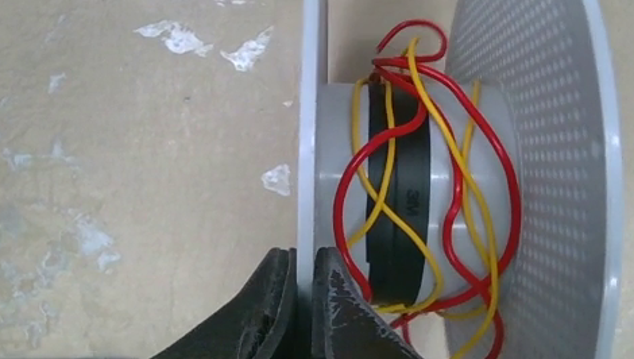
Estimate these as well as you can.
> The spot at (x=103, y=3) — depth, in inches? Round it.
12 in.
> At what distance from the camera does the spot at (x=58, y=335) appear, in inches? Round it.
13 in.
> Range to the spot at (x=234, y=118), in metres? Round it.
0.32 m.
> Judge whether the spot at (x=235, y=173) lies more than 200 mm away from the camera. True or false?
True.
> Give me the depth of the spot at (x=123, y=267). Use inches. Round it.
13 in.
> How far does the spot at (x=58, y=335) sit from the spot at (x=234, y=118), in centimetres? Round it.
16 cm.
